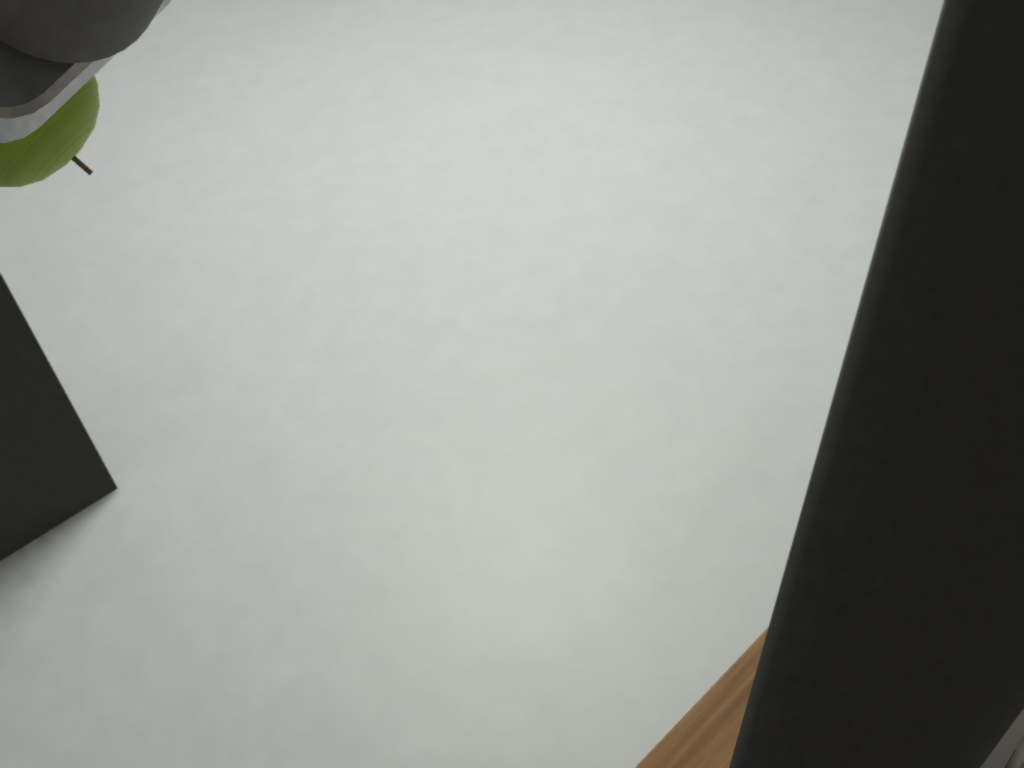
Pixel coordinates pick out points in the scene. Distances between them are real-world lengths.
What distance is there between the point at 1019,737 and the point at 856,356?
0.46 metres

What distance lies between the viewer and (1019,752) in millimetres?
474

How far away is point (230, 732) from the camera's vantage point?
122.1cm

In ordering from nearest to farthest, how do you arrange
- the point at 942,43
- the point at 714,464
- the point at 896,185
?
the point at 942,43, the point at 896,185, the point at 714,464

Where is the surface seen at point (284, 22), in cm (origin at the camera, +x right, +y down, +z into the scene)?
(-62.4, -99.2, 262.6)

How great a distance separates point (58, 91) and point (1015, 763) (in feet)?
1.66

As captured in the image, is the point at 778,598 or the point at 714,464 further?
the point at 714,464

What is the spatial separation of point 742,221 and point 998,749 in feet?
4.94

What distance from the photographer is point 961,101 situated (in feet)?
0.42

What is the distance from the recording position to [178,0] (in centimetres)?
275.2

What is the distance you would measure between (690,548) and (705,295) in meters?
0.56

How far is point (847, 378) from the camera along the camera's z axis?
179mm

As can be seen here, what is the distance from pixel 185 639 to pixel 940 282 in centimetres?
133.4

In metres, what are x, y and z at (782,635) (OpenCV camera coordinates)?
(0.065, 0.061, 0.232)

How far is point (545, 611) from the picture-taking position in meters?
1.32

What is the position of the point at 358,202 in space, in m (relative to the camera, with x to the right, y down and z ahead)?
(-0.324, -0.383, 2.020)

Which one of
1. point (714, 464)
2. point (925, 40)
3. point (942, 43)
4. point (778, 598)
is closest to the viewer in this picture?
point (942, 43)

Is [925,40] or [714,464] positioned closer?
[714,464]

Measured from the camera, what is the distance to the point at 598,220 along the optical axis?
1942 mm

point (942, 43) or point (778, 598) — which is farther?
point (778, 598)

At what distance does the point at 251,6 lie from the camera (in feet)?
8.87

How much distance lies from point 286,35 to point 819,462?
2.64 m

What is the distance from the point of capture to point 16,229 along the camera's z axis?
200.1 centimetres
